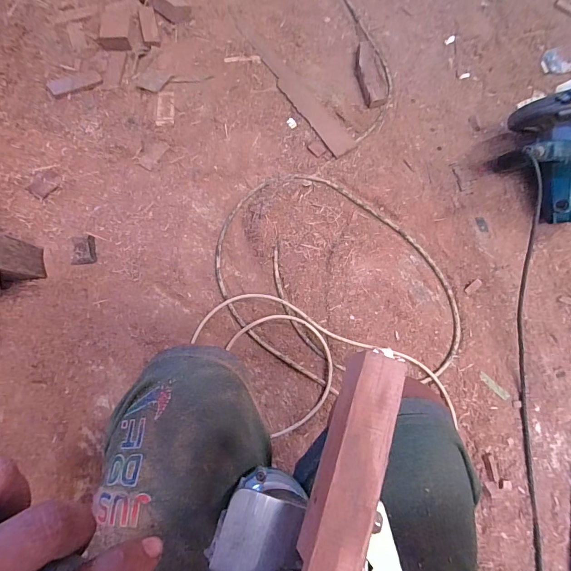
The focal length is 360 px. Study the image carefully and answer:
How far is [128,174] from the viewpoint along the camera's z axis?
780 millimetres

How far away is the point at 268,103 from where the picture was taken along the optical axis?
834mm

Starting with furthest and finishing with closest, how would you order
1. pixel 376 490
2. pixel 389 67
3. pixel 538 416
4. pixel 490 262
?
1. pixel 389 67
2. pixel 490 262
3. pixel 538 416
4. pixel 376 490

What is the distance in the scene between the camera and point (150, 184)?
77.6cm

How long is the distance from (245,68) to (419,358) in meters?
0.77

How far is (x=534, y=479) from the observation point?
0.62m

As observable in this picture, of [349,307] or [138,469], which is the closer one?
[138,469]

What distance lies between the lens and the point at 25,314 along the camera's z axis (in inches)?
26.27

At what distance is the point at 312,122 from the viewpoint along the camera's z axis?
81.1 cm

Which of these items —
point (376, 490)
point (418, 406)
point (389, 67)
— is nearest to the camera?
point (376, 490)

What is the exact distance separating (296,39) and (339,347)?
76.5 centimetres

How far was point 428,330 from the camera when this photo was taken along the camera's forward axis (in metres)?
0.68

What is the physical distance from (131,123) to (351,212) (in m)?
0.53

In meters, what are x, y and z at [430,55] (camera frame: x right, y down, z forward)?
(0.355, -0.562, 0.886)

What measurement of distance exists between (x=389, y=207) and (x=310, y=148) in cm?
21.6

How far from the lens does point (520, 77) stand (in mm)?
865

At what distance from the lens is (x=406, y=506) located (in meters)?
0.27

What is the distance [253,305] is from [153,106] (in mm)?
528

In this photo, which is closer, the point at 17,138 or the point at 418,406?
the point at 418,406

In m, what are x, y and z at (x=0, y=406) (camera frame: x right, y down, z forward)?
(-0.511, 0.218, 0.649)

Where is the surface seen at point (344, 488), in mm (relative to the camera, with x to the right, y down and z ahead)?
(26, 90, 161)

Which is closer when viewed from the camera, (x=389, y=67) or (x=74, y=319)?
(x=74, y=319)

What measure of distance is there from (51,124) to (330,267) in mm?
672
